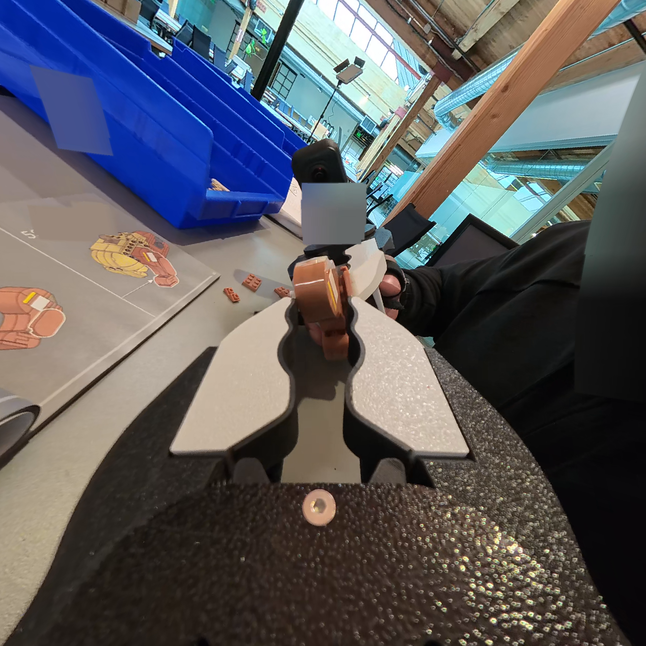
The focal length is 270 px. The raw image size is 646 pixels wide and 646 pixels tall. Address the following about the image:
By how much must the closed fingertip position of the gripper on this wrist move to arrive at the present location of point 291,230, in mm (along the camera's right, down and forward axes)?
(-56, -159, 354)

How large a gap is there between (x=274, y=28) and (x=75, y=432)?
7.297m

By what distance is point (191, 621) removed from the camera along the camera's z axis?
0.122 feet

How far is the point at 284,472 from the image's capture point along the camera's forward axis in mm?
168

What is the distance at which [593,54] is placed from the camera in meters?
2.974

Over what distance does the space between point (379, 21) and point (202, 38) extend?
2.874 m

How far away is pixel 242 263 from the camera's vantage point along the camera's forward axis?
318mm

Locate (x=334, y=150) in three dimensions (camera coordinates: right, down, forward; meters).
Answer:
(0.010, -0.149, 0.235)

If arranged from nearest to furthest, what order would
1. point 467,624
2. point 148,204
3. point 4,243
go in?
point 467,624
point 4,243
point 148,204

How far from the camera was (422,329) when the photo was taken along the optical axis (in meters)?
0.442

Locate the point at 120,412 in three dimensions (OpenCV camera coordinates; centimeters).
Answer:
(-10.4, 4.6, 13.8)

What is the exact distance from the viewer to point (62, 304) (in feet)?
0.510

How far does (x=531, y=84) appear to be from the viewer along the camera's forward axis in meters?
1.310

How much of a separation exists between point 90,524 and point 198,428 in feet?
0.077

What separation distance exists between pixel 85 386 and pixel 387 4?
6642mm

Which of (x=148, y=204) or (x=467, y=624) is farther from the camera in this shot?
(x=148, y=204)

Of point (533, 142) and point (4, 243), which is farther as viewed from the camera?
point (533, 142)

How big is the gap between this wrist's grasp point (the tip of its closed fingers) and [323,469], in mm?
120

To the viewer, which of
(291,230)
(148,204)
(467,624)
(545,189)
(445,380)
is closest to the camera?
(467,624)

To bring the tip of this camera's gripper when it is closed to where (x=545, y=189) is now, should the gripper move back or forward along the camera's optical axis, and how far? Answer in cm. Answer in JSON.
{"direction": "forward", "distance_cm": 399.6}

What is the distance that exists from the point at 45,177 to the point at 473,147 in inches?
70.89

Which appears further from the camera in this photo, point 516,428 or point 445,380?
point 516,428

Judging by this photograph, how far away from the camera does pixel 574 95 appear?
3018 mm

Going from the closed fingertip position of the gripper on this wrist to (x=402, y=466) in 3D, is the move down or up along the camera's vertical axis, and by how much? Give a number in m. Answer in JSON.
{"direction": "down", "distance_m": 0.042}

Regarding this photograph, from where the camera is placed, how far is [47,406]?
4.66 inches

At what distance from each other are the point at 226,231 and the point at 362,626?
1.232 ft

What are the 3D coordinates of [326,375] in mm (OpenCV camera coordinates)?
(4, 51, 263)
